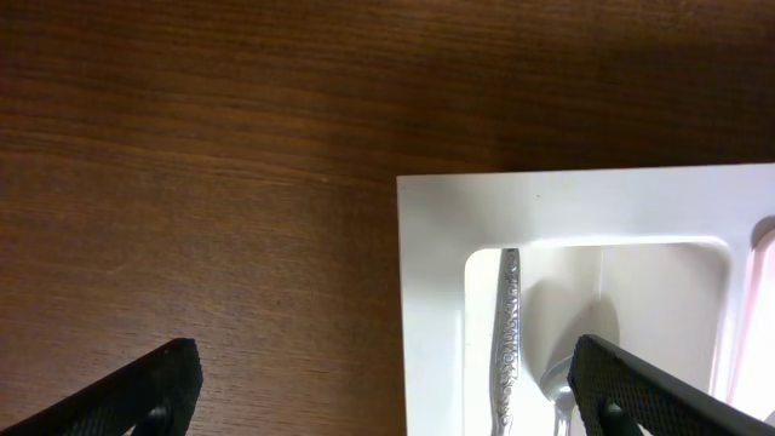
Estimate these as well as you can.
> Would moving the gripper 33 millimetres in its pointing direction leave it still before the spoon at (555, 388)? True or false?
True.
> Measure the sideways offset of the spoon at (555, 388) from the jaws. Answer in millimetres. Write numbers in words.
Seventy-three millimetres right.
